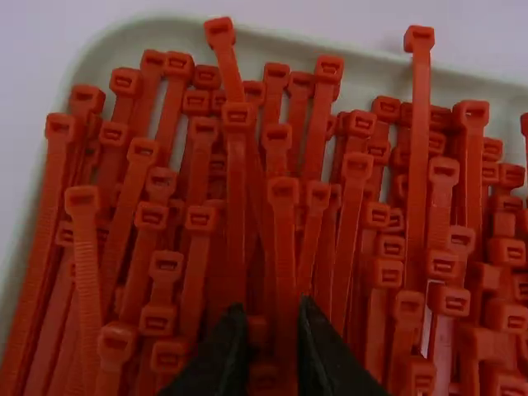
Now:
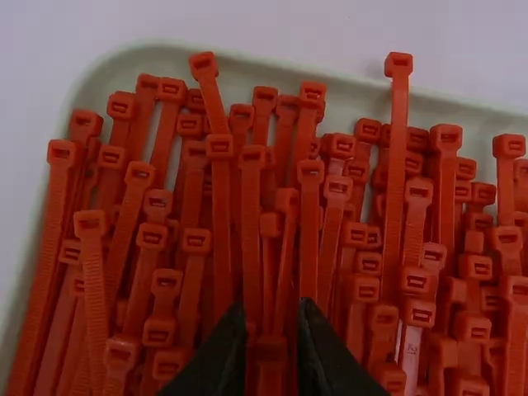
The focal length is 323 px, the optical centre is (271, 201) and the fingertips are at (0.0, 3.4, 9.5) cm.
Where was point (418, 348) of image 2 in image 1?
[450, 339]
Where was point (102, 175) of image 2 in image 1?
[103, 153]
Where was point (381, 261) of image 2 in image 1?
[404, 244]
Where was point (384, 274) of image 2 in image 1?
[408, 258]
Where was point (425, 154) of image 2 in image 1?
[447, 133]
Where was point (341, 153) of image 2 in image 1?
[361, 131]
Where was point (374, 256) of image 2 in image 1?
[396, 239]
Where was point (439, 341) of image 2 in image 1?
[472, 331]
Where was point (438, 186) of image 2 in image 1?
[463, 165]
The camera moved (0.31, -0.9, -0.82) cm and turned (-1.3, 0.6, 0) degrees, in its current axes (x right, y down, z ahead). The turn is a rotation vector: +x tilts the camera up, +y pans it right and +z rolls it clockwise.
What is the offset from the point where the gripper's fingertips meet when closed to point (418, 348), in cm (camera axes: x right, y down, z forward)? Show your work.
In image 1: (450, 339)
Lens distortion: small
With the camera's turn undone = (450, 339) rotated by (1.3, -0.6, 0) degrees = (444, 330)
Shift in x = 444 − 418 = 26 px
Pixels from centre = 444 − 271 = 173 px
Depth = (focal length × move right − pixels from centre × move ahead) / shift = (323 × 0.31 − 173 × (-0.82)) / 26 = (100.13 − (-141.86)) / 26 = 241.99 / 26 = 9.3 cm
Right of the camera = (x − centre x) × depth / focal length = (418 − 271) × 9.3 / 323 = 4.2 cm
Down from the camera = (y − centre y) × depth / focal length = (348 − 201) × 9.3 / 323 = 4.2 cm
From the fingertips = (right, down, depth) − fingertips = (4.2, 4.2, 9.3) − (0.0, 3.4, 9.5) = (4.2, 0.8, -0.2) cm
If I closed now, would that point be between the fingertips? maybe
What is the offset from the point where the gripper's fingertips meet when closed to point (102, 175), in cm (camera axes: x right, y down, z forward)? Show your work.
In image 1: (103, 153)
Lens distortion: small
With the camera's turn undone = (103, 153) rotated by (1.3, -0.6, 0) degrees = (98, 145)
Shift in y = 145 − 175 = -30 px
Pixels from centre = 145 − 201 = -56 px
Depth = (focal length × move down − pixels from centre × move ahead) / shift = (323 × (-0.9) − (-56) × (-0.82)) / (-30) = (-290.7 − 45.92) / (-30) = -336.62 / (-30) = 11.2 cm
Right of the camera = (x − centre x) × depth / focal length = (102 − 271) × 11.2 / 323 = -5.9 cm
Down from the camera = (y − centre y) × depth / focal length = (175 − 201) × 11.2 / 323 = -0.9 cm
From the fingertips = (right, down, depth) − fingertips = (-5.9, -0.9, 11.2) − (0.0, 3.4, 9.5) = (-5.9, -4.3, 1.7) cm
If I closed now, would that point be between the fingertips? no
